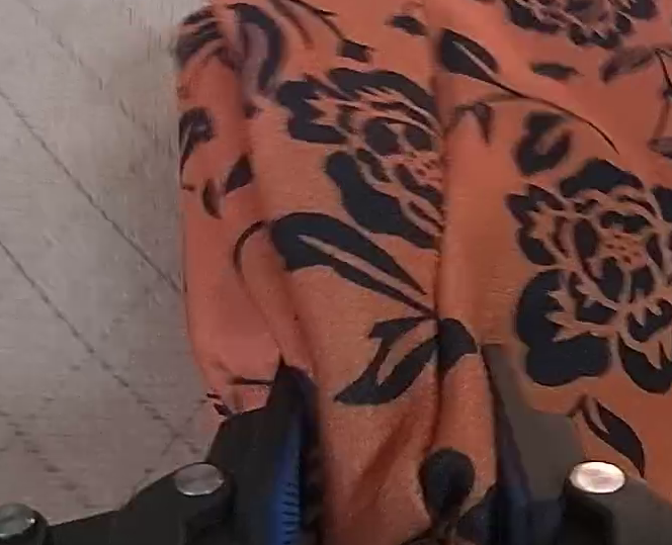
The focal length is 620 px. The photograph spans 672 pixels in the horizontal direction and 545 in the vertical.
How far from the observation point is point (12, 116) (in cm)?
20.3

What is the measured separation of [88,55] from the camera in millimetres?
227

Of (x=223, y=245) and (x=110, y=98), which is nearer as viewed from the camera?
(x=223, y=245)

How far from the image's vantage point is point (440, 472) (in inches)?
3.79

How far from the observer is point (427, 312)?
11.8cm

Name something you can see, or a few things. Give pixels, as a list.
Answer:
- orange floral cloth (540, 216)

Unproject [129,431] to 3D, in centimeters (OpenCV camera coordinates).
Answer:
(-6.0, 4.7, 16.9)

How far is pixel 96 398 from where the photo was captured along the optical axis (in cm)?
17.0

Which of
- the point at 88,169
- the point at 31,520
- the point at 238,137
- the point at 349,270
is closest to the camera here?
the point at 31,520

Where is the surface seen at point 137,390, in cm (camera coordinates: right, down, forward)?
(-5.9, 3.6, 17.5)

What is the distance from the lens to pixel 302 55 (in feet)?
0.51

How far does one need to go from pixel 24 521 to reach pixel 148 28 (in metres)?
0.22

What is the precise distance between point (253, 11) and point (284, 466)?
0.13 meters

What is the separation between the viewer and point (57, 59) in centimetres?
22.1

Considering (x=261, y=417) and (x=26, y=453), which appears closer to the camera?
(x=261, y=417)

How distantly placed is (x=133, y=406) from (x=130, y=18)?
6.53 inches

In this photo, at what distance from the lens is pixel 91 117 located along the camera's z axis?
0.21m

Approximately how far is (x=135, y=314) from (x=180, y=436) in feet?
0.13
